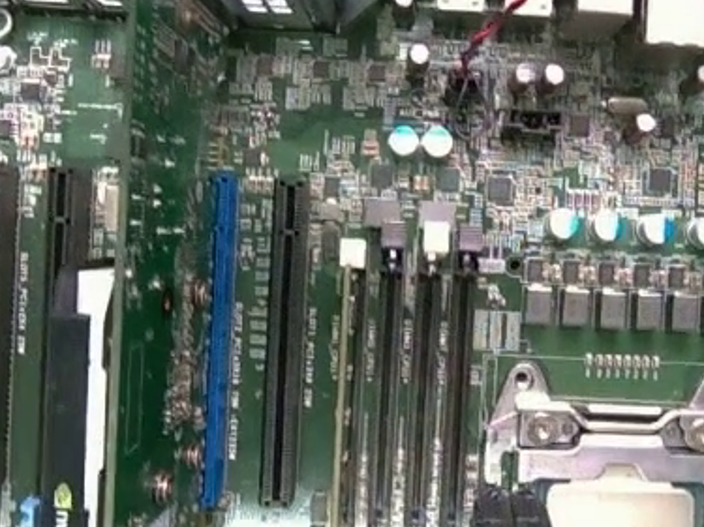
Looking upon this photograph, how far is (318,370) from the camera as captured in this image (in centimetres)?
21.4

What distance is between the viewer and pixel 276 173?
213mm

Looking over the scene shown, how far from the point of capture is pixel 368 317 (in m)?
0.209

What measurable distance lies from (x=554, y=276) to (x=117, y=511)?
125 millimetres

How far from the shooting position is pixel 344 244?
0.632 feet

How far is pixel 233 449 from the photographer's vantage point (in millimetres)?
217

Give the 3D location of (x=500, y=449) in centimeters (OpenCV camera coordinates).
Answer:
(4.2, 5.3, 20.8)

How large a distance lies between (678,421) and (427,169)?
100 mm

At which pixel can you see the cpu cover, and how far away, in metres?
(618, 430), 0.202 metres

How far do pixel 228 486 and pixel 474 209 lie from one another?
0.105 metres

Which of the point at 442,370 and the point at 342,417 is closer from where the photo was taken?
the point at 342,417

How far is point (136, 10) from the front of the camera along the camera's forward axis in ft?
0.464

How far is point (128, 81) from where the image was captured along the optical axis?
14.2 centimetres

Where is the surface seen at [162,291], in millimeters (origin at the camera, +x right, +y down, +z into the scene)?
(-40, 6, 164)

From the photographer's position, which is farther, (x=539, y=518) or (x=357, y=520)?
(x=357, y=520)

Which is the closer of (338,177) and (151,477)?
(151,477)

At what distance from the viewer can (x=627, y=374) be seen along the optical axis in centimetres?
20.6

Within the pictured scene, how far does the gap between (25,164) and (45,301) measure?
0.040 metres
